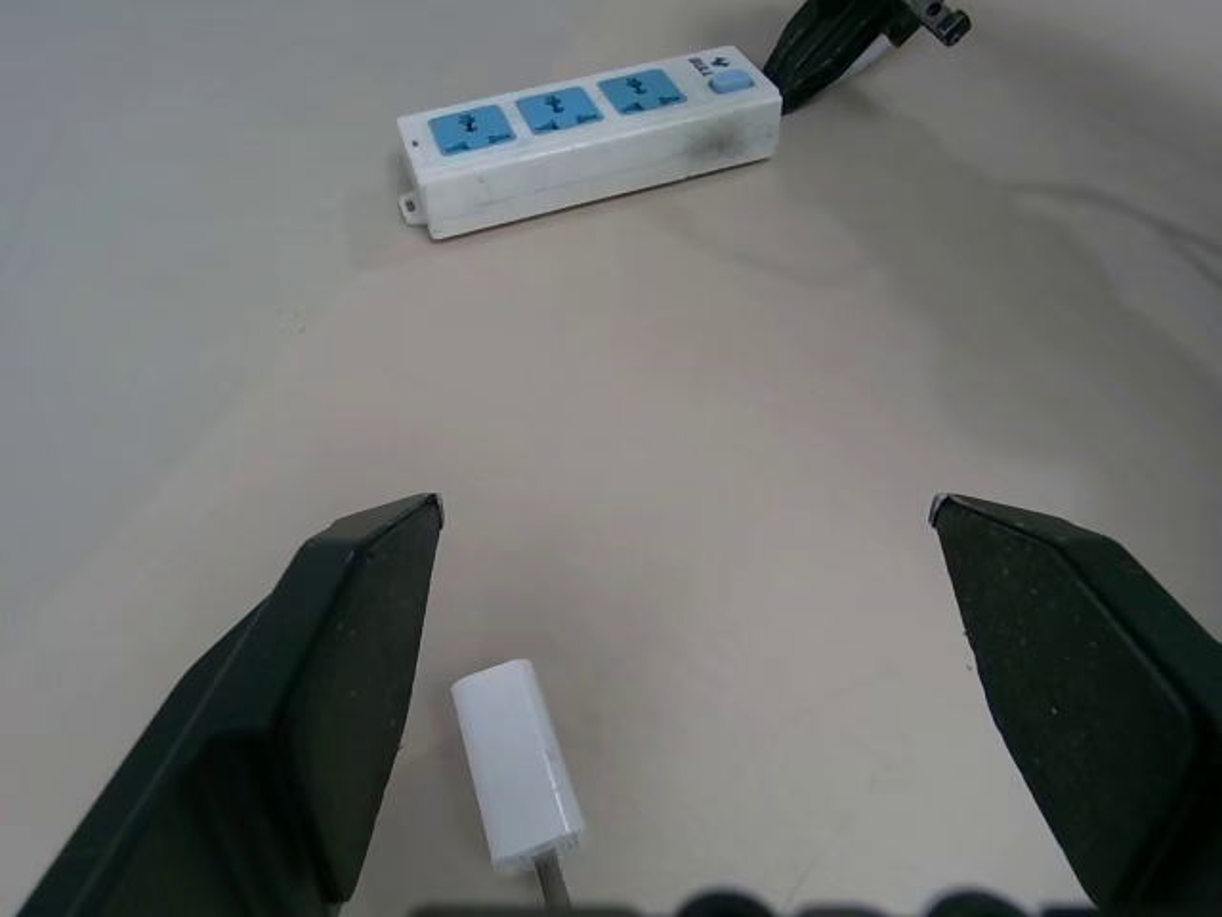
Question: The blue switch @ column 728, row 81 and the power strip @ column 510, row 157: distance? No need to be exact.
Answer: ~112 mm

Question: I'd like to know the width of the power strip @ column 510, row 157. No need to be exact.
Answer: ~57 mm

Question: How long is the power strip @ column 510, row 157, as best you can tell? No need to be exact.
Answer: ~173 mm

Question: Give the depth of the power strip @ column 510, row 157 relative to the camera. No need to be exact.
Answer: ~325 mm

